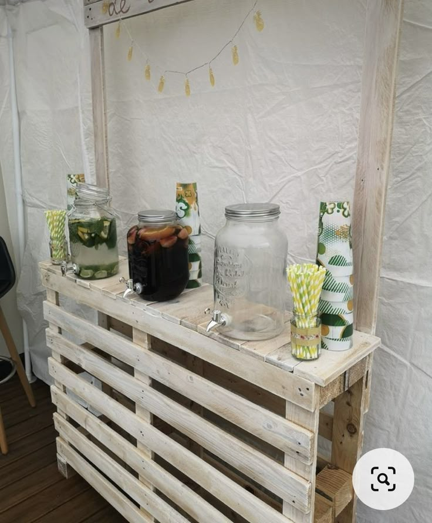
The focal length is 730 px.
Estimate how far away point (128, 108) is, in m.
2.38
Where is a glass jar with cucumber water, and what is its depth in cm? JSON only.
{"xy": [93, 234], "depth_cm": 206.7}
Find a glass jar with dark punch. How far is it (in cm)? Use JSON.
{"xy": [158, 255], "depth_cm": 187.9}
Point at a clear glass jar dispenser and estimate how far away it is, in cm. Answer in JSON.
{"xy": [250, 272], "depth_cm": 175.9}
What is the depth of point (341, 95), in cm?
184.7
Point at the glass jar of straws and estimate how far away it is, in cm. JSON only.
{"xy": [306, 310], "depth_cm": 162.3}
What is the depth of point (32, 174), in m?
2.95
